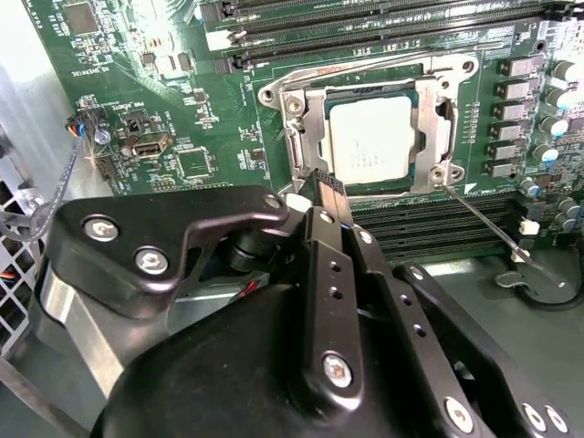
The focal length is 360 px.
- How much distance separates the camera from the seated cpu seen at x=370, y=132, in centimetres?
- 17.4cm.
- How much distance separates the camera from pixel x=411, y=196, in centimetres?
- 20.3cm.
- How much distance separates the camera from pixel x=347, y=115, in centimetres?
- 17.0cm.
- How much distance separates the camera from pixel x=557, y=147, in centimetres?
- 18.8cm.
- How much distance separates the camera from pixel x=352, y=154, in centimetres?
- 18.1cm.
